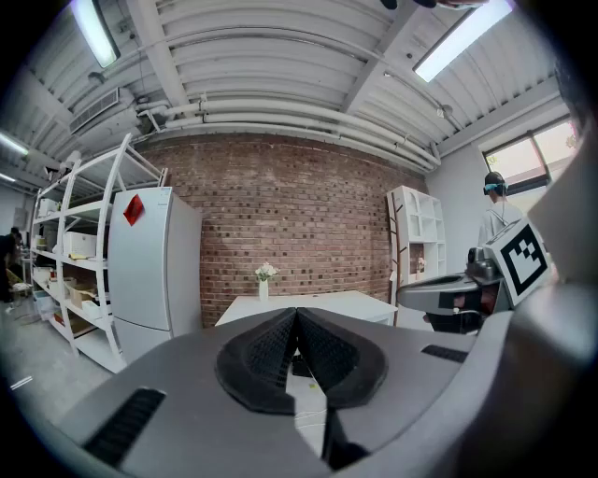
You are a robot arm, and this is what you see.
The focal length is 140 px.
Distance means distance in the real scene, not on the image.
I'm wondering how far pixel (287, 210) is from pixel (362, 196).
Answer:
0.98 m
Say how much deeper pixel (362, 196) sits than pixel (339, 307).
Answer:
0.64 m
What depth does the camera see pixel (298, 237) at?
Answer:
1.40 m
For this image, determine the depth of pixel (330, 192).
Answer:
1.54 m
Depth to pixel (255, 126), please.
Answer:
1.28 m
Does pixel (287, 210) fall at a range of less than 2 m from the camera?
Answer:
yes
what is distance of pixel (379, 132) to the camera
Answer:
1.34 m
